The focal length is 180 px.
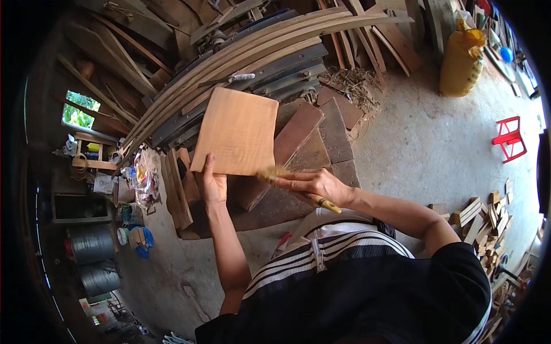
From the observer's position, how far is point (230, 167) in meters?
0.400

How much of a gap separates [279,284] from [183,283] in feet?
7.788

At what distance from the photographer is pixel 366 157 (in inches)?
47.61

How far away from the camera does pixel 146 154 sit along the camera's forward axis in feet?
6.775

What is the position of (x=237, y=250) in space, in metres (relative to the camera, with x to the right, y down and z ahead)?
(-0.098, 0.175, 0.369)

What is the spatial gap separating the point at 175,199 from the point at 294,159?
1.512ft

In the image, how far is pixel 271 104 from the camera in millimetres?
410

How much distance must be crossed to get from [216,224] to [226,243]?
1.84 inches

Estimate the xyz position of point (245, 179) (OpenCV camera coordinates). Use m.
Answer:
(-0.105, 0.016, 0.527)

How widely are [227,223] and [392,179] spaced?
4.040 ft

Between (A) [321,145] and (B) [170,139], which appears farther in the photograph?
(B) [170,139]

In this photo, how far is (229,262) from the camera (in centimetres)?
33.5

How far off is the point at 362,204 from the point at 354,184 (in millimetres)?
161

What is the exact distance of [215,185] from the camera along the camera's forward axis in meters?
0.366

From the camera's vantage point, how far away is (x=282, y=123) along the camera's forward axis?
53.2cm

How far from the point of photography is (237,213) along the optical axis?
1.825 feet

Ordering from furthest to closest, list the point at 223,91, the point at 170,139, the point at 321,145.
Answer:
the point at 170,139, the point at 321,145, the point at 223,91

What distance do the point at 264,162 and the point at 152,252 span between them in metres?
2.653

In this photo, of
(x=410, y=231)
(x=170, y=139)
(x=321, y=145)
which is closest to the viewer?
(x=410, y=231)

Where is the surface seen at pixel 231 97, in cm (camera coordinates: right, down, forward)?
(-11.0, -16.9, 35.4)

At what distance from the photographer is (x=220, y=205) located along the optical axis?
1.256 ft

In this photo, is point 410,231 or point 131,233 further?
point 131,233
